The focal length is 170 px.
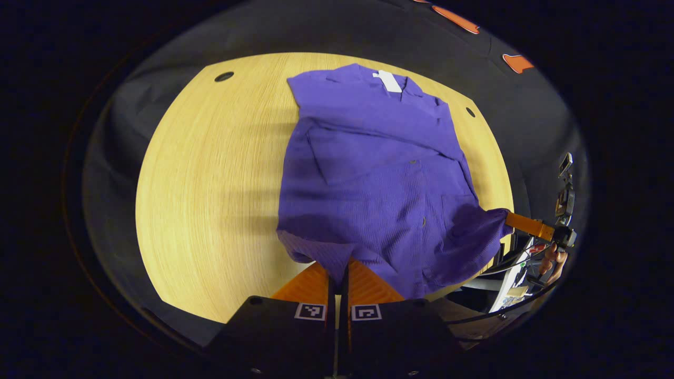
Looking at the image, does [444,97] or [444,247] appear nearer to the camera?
[444,247]

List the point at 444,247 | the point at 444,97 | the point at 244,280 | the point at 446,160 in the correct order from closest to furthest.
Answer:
the point at 244,280, the point at 444,247, the point at 446,160, the point at 444,97

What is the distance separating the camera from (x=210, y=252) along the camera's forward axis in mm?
189

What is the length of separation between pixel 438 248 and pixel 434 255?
1.7 centimetres

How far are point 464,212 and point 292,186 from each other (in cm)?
33.5

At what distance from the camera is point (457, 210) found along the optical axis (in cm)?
27.6

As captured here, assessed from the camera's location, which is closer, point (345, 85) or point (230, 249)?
point (230, 249)

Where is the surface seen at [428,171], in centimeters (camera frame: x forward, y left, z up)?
(28.5, -17.8, 4.8)

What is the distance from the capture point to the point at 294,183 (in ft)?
0.77

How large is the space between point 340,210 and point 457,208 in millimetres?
246

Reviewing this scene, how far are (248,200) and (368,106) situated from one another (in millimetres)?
313

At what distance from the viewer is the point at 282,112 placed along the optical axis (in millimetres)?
273

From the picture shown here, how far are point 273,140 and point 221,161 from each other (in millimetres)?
96

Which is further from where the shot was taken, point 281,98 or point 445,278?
point 281,98

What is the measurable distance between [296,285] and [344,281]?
0.108ft

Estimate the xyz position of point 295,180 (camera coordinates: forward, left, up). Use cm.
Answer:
(23.6, 5.8, 2.2)

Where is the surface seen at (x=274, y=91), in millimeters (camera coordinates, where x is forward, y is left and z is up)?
(286, 135, 254)

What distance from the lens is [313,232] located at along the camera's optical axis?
0.723ft

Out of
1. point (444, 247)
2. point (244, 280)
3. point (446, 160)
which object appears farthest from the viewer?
point (446, 160)

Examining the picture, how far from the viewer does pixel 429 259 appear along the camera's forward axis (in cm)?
23.8

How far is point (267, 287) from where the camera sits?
19.5 cm

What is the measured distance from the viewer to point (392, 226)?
0.24 meters

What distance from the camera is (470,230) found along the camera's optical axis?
244 mm
